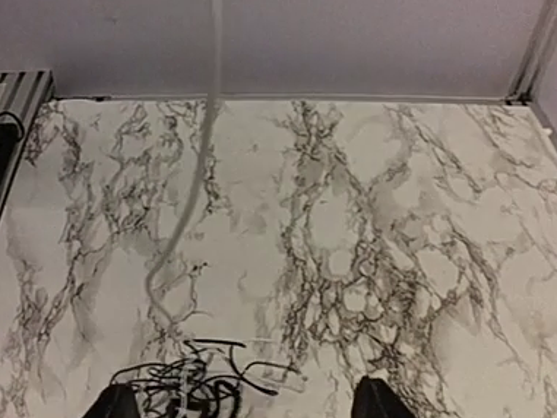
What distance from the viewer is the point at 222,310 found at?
1.482 ft

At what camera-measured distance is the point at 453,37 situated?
674 millimetres

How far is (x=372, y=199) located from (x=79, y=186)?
1.063 feet

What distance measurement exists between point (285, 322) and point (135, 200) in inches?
8.11

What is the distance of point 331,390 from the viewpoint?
41.1 cm

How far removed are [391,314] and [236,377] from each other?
0.15 metres

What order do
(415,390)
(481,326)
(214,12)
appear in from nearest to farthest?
(415,390) → (481,326) → (214,12)

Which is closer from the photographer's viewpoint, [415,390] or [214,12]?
[415,390]

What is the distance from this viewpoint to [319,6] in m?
0.62

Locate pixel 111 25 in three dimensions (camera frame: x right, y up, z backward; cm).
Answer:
(-22.2, 24.3, -61.6)

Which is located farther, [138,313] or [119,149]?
[119,149]

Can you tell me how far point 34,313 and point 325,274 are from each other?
0.915ft

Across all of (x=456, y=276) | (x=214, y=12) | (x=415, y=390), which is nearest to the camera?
(x=415, y=390)

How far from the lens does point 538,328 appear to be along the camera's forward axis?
1.512ft

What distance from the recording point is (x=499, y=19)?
0.65 meters

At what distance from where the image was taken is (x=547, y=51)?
672mm

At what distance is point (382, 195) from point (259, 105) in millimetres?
200

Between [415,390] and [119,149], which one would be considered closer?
[415,390]

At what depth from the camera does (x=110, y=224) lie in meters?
0.50

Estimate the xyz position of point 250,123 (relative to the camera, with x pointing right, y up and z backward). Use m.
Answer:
(-0.034, 0.105, -0.616)

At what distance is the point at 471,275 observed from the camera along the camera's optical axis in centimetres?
49.7

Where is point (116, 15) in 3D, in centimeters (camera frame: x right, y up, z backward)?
(-21.3, 25.3, -60.5)

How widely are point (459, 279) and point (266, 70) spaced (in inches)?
15.48
